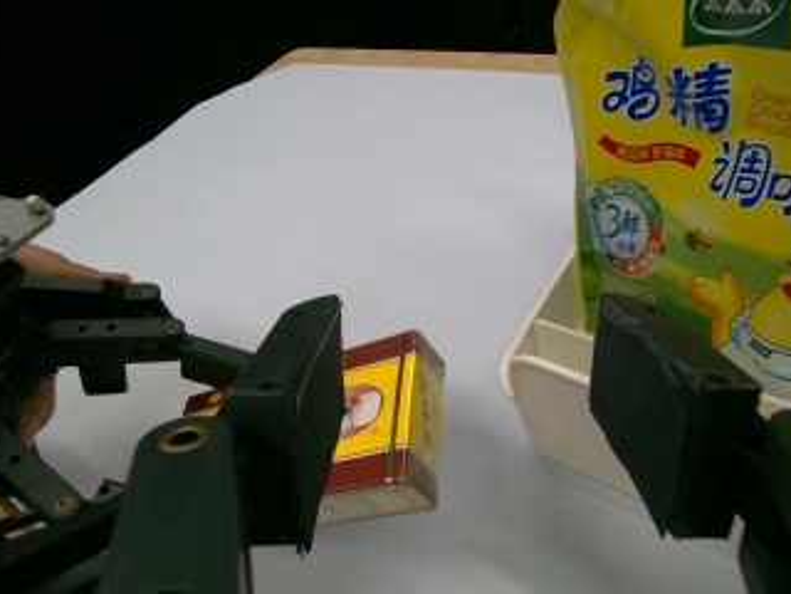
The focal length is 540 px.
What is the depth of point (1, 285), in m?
0.193
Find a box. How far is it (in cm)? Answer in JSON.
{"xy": [386, 451], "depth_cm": 17.1}
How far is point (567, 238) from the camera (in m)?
0.345
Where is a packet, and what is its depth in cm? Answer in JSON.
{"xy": [757, 112], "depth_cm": 15.3}
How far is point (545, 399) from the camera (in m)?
0.200
